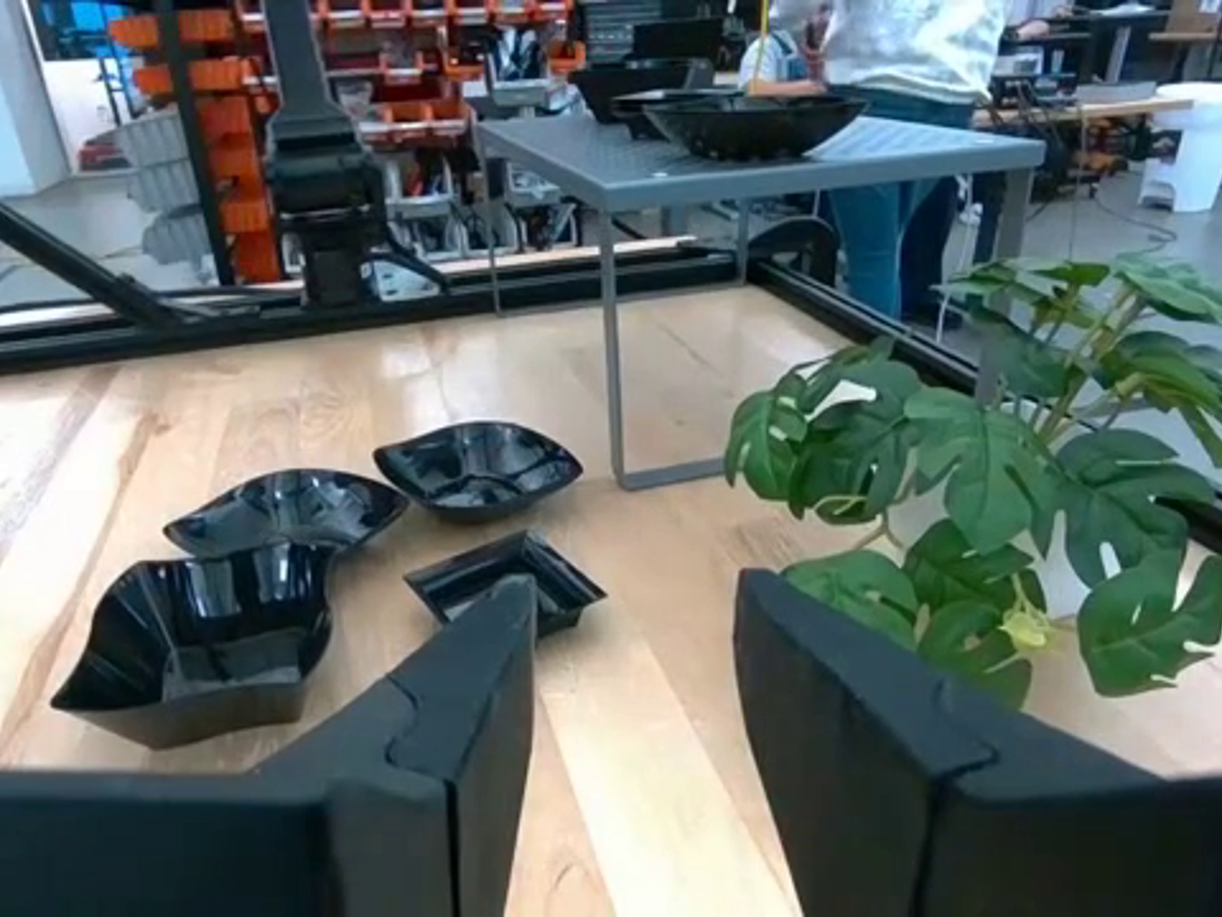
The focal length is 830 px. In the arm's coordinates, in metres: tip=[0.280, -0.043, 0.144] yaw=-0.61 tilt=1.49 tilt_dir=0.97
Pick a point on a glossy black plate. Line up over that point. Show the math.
Glossy black plate: pixel (207, 640)
Spot straight below the gripper: below the picture
Offset right in the picture ≈ -0.158 m
Offset up in the picture ≈ 0.177 m
Picture right, in the arm's axes = (cos(yaw), sin(yaw)) = (cos(-0.61), sin(-0.61)) = (0.820, -0.573)
Picture up, in the arm's axes = (-sin(yaw), cos(yaw)) = (0.573, 0.820)
Move = offset right × picture right + offset up × picture up = -0.158 × (0.820, -0.573) + 0.177 × (0.573, 0.820) = (-0.028, 0.236) m
Goal = tip + move = (0.280, -0.043) + (-0.028, 0.236) = (0.252, 0.193) m
Distance to move = √((-0.028)² + 0.236²) = 0.238 m
Lined up already (within 0.02 m)? 0.238 ≥ 0.02, so no
